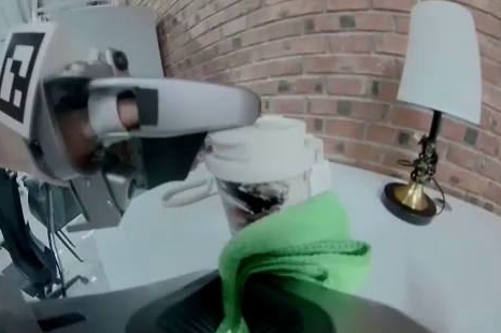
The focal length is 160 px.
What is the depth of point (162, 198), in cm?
39.5
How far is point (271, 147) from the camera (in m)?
0.08
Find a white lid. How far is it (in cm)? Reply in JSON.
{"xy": [270, 150], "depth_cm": 8.4}
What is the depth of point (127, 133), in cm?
8.2
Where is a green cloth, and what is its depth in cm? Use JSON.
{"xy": [274, 239], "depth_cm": 8.8}
